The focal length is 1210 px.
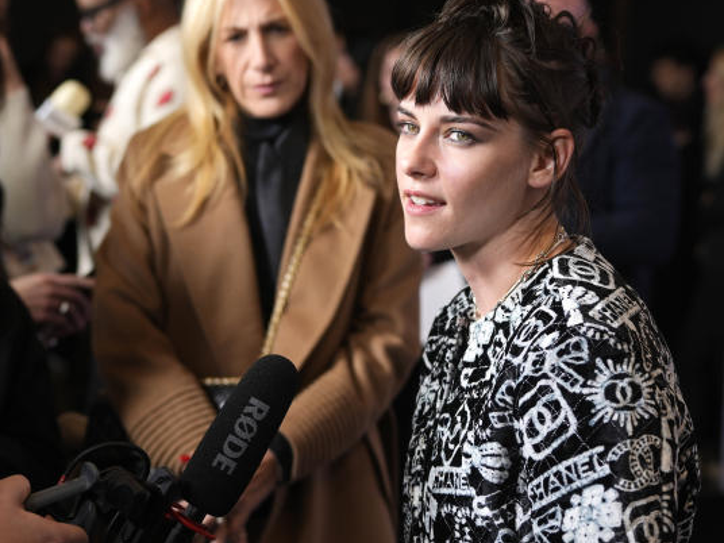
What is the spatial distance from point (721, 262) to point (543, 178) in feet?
14.1

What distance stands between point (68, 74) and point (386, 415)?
526cm

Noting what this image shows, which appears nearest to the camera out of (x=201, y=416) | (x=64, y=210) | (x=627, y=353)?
(x=627, y=353)

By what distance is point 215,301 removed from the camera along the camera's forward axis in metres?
2.17

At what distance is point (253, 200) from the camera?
225 cm

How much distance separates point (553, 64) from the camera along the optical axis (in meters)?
1.31

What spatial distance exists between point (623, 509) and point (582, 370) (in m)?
0.14

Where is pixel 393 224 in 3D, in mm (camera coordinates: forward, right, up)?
(2253, 59, 86)

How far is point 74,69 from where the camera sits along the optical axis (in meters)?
7.27

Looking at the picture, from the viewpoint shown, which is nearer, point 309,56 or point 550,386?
point 550,386

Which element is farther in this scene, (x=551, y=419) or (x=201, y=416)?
(x=201, y=416)

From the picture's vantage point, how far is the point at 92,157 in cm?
333

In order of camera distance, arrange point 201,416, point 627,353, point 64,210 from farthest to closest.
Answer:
point 64,210 > point 201,416 > point 627,353

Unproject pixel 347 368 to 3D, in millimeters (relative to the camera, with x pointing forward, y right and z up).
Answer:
(2150, -25, -172)

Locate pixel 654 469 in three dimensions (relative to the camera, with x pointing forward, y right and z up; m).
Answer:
(1.14, 0.27, -0.19)

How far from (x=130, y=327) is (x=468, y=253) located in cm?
96

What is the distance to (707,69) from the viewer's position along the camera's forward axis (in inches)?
270

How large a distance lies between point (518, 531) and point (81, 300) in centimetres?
149

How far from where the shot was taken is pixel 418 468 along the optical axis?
1394mm

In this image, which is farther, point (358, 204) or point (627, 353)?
point (358, 204)

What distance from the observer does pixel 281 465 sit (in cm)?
202

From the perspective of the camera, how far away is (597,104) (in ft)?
4.67

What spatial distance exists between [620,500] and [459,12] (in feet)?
1.84
